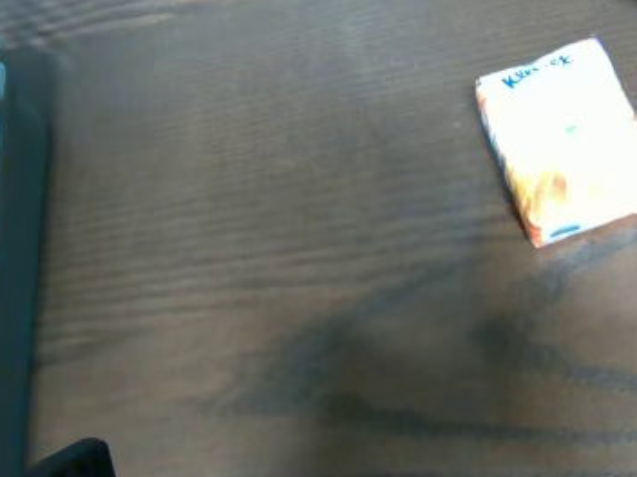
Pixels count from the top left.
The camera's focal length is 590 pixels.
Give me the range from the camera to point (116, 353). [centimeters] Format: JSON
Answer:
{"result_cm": 26.6}
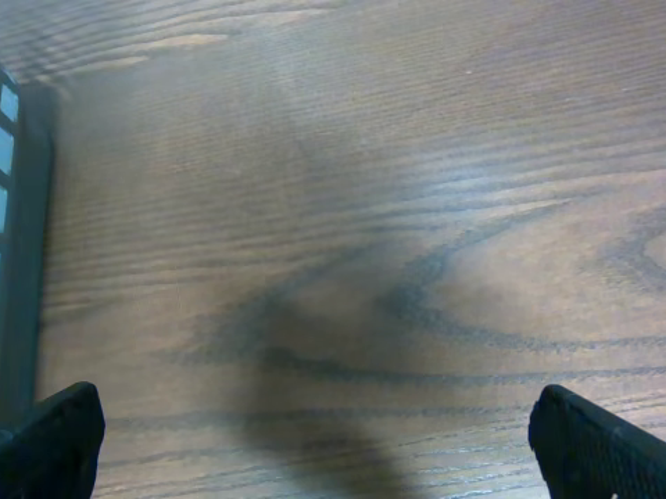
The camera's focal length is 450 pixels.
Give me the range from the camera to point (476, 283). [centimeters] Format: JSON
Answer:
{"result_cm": 23.2}
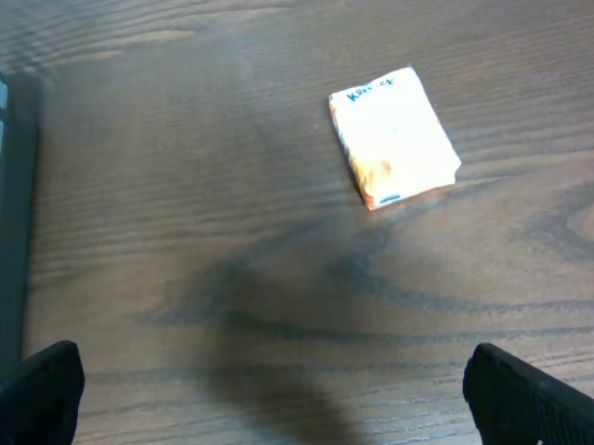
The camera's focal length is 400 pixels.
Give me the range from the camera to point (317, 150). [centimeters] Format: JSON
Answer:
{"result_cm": 26.4}
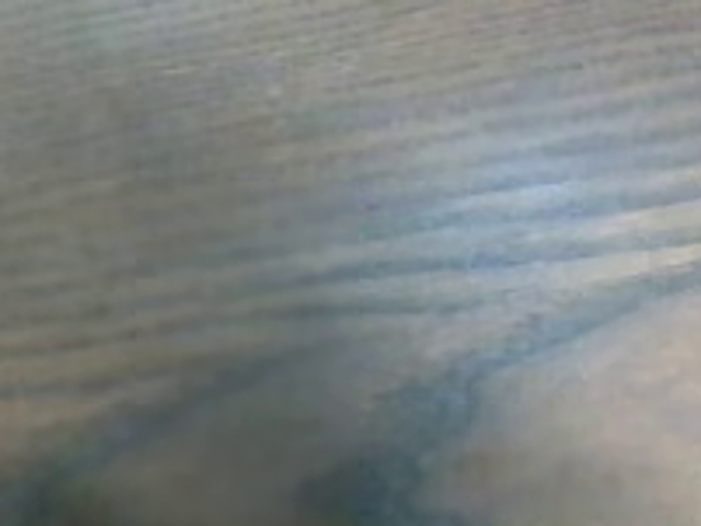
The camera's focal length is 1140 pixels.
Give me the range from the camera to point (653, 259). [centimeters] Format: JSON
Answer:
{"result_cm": 25.6}
